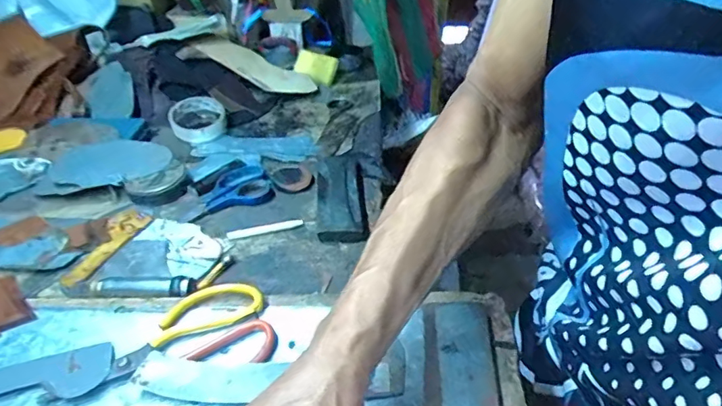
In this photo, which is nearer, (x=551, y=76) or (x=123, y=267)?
(x=551, y=76)

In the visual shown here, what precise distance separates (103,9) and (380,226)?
88.1 centimetres

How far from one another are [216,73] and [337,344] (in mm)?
706

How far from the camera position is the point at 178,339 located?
0.425 meters

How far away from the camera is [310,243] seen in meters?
0.557

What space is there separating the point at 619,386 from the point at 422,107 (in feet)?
2.791

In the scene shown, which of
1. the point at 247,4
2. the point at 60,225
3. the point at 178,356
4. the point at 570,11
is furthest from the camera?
the point at 247,4

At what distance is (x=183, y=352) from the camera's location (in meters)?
0.412

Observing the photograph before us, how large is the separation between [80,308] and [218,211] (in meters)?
0.187

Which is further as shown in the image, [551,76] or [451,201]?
[451,201]

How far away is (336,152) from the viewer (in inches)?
29.36

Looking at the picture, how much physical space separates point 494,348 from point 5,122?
31.52 inches

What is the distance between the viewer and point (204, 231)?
0.578 metres

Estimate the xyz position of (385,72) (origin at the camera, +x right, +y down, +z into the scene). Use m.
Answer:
(0.044, -0.233, 0.893)

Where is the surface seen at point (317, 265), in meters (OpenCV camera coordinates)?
(-0.046, 0.067, 0.532)

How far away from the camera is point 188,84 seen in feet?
2.825

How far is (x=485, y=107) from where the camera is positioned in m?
0.363

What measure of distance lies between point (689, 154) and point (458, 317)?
0.249 meters

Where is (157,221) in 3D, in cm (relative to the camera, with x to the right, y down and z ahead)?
(-23.9, 2.2, 58.6)

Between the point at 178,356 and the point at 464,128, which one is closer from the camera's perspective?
the point at 464,128

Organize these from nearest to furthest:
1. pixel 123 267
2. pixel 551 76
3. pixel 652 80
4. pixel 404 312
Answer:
pixel 652 80 → pixel 551 76 → pixel 404 312 → pixel 123 267

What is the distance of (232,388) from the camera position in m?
0.384

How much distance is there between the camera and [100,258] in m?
0.544
